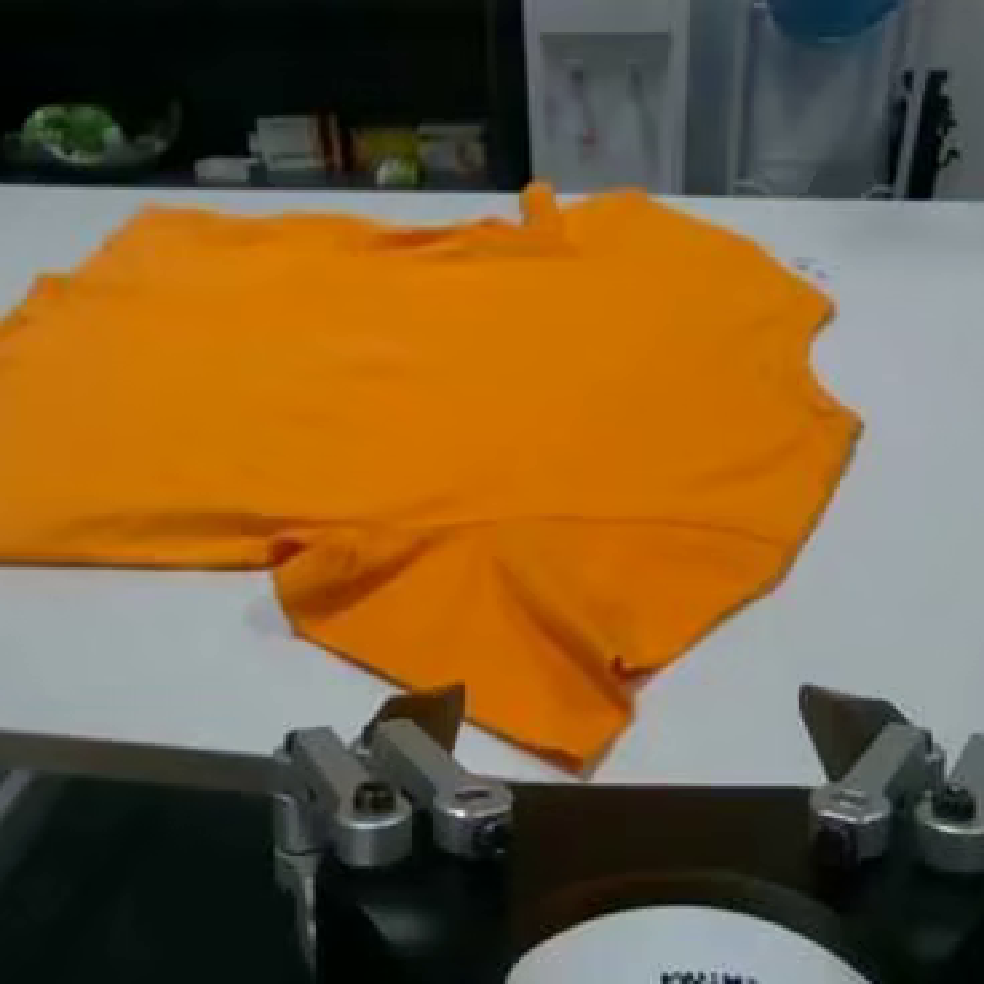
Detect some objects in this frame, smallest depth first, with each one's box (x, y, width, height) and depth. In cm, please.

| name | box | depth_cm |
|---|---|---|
| small box | [417, 123, 70, 56] | 194.4 |
| small box | [251, 115, 75, 56] | 197.4 |

